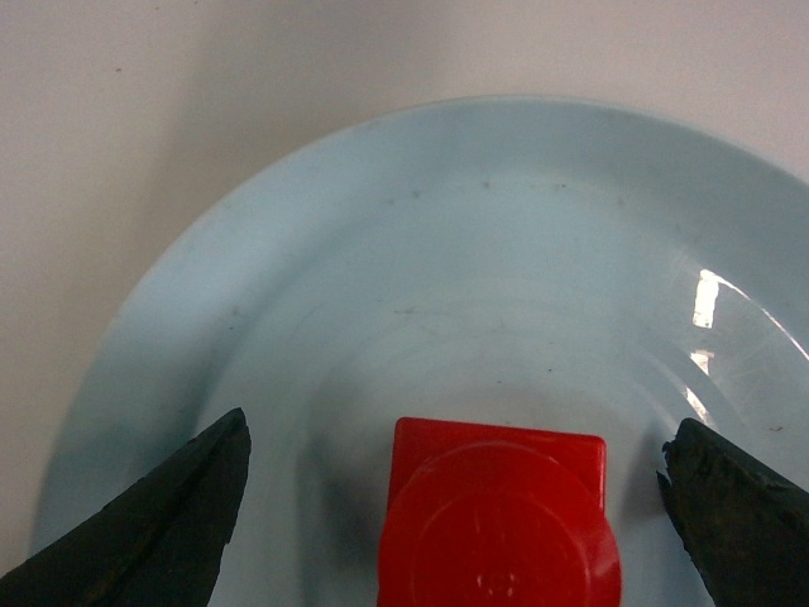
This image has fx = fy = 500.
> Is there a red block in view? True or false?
true
